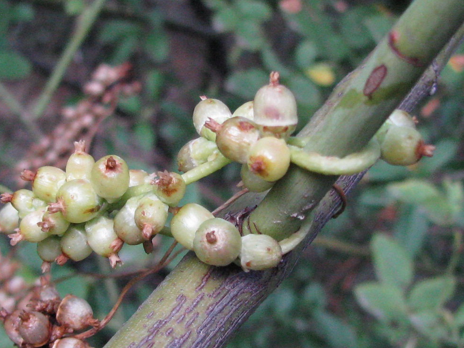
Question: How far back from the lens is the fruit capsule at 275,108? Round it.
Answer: around 0.09 m

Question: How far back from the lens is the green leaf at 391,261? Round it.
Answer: around 0.21 m

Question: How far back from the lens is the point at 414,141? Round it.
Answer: around 0.10 m

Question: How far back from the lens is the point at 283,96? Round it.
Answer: around 0.10 m

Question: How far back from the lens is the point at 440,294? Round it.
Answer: around 0.19 m

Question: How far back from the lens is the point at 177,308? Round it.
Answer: around 0.10 m

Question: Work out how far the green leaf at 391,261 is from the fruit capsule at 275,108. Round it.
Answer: around 0.12 m

